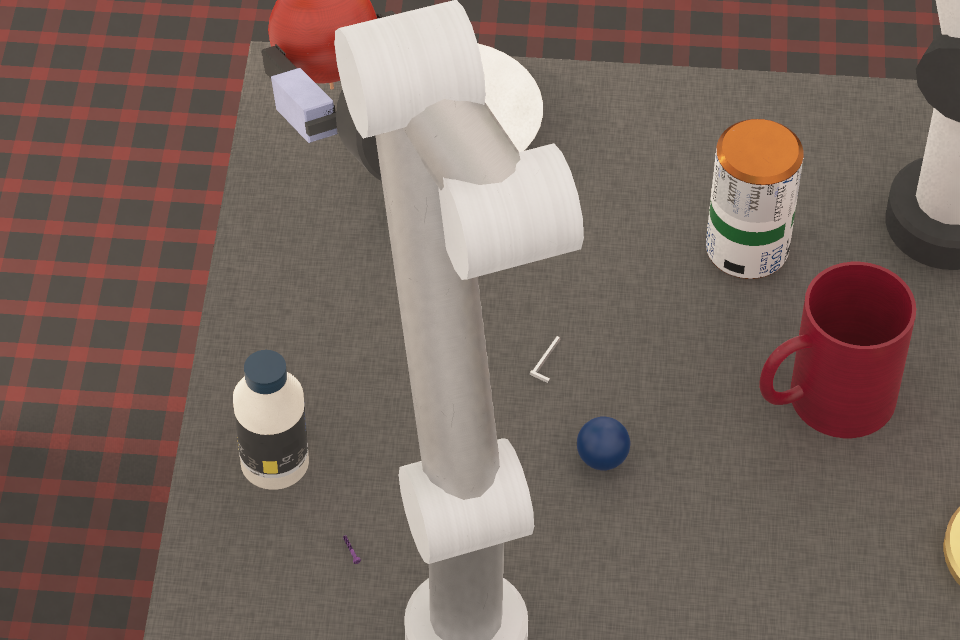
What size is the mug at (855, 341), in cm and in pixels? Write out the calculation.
Physical size ≈ 13.4 cm
Endpoints: (808, 424), (894, 273)
Size in the image = √((894 - 808)² + (424 - 273)²) = 174 px
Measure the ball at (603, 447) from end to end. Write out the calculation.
Physical size ≈ 3.8 cm
Endpoints: (603, 417), (603, 469)
Size in the image = 469 - 417 = 52 px
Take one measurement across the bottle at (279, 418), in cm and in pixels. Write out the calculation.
Physical size ≈ 5.1 cm
Endpoints: (235, 422), (305, 416)
Size in the image = √((305 - 235)² + (422 - 416)²) = 70 px
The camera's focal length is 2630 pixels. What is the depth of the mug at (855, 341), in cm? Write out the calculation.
Depth = focal length × physical size / size in the image = 2630 × 13.4 / 174 = 202.5 cm
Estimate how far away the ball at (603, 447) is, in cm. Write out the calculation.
Depth = focal length × physical size / size in the image = 2630 × 3.8 / 52 = 192.2 cm
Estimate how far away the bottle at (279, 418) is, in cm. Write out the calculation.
Depth = focal length × physical size / size in the image = 2630 × 5.1 / 70 = 191.6 cm
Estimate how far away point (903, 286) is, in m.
1.92
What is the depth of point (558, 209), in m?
1.53
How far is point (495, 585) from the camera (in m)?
1.78
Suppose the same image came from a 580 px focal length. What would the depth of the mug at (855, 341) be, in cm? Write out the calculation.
Depth = focal length × physical size / size in the image = 580 × 13.4 / 174 = 44.7 cm
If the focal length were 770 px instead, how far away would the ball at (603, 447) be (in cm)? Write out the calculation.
Depth = focal length × physical size / size in the image = 770 × 3.8 / 52 = 56.3 cm
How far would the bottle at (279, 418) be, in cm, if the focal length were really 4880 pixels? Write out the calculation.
Depth = focal length × physical size / size in the image = 4880 × 5.1 / 70 = 355.5 cm
